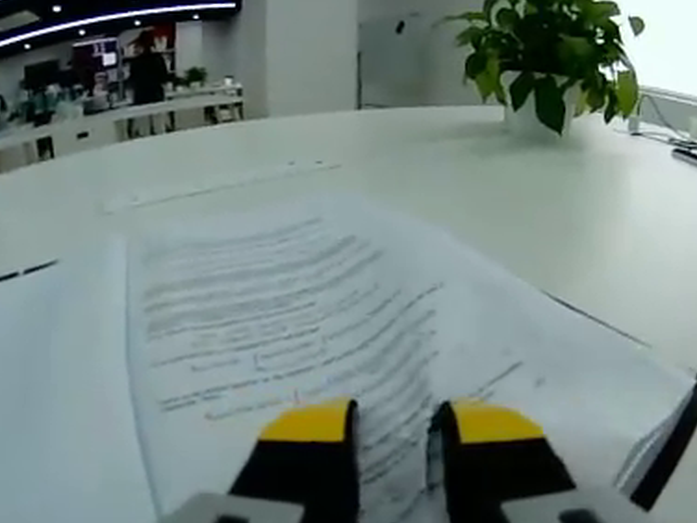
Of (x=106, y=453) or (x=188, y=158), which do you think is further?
(x=188, y=158)

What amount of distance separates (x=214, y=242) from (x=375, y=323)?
0.443 feet

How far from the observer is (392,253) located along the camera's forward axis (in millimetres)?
221

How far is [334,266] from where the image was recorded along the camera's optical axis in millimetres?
212

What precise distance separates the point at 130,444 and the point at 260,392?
0.053 metres

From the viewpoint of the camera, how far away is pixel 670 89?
1432mm

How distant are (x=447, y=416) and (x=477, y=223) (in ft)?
0.710

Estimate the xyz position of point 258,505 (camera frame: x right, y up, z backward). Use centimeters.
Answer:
(-1.8, -4.6, -6.2)

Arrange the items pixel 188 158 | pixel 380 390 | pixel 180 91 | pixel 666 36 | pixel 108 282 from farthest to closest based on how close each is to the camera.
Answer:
pixel 180 91
pixel 666 36
pixel 188 158
pixel 108 282
pixel 380 390

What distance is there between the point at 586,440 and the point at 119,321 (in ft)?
0.664

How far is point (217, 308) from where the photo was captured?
180mm

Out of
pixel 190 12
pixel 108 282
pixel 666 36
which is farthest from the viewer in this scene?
pixel 190 12

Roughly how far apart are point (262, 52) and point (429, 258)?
268.8 centimetres

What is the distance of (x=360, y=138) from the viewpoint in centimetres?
64.9

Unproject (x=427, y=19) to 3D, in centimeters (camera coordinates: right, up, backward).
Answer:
(61.6, 203.2, -278.2)

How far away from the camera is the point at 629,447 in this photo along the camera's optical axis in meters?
0.087

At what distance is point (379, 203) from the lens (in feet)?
1.096

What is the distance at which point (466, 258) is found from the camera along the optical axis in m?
0.210

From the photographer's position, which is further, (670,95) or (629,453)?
(670,95)

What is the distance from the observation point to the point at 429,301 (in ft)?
0.577

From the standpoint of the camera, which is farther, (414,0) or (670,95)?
(414,0)

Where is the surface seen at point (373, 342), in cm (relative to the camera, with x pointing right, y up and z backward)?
(1.0, -3.2, -15.4)

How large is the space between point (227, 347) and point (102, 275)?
0.123 m
